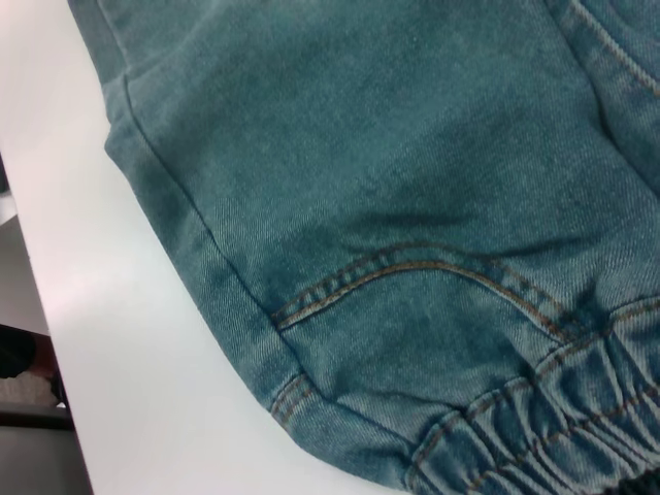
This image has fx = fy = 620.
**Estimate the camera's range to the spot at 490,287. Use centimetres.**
22.3 cm

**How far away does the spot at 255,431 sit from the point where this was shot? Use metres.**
0.250 m

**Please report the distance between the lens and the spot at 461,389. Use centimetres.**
21.8 cm

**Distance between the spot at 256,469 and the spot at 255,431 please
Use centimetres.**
1.4 cm

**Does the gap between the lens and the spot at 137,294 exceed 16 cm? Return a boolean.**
True

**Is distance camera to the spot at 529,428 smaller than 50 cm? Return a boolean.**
True

